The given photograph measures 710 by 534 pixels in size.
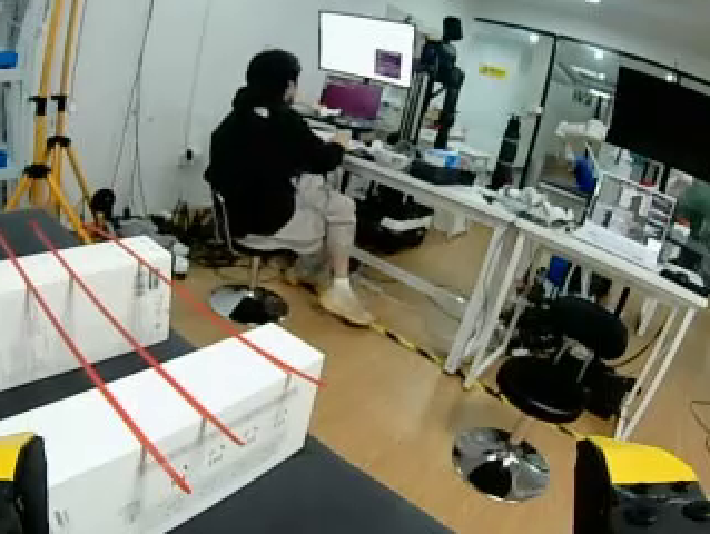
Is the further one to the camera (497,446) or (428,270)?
(428,270)

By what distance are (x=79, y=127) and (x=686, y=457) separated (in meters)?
3.530

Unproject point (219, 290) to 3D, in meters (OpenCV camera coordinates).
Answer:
(-0.655, 0.117, 2.210)

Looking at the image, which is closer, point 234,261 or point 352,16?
point 352,16

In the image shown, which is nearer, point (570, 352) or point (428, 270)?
point (570, 352)

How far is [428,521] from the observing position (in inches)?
14.25

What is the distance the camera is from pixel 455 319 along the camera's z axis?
252.2cm

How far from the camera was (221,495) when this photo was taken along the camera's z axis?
1.093 feet

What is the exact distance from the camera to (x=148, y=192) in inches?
108.46

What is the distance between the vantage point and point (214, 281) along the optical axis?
232.0 cm

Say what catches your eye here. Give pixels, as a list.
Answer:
- tape [121, 401]

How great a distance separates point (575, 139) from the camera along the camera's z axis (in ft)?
9.448

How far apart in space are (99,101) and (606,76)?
17.529 ft

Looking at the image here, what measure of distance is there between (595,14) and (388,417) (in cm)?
494.9

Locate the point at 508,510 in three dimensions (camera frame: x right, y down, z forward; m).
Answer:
(0.511, 0.790, 1.322)

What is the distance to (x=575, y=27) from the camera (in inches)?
187.05

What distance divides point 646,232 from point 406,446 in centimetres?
125.9

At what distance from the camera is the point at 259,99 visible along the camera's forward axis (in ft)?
5.396
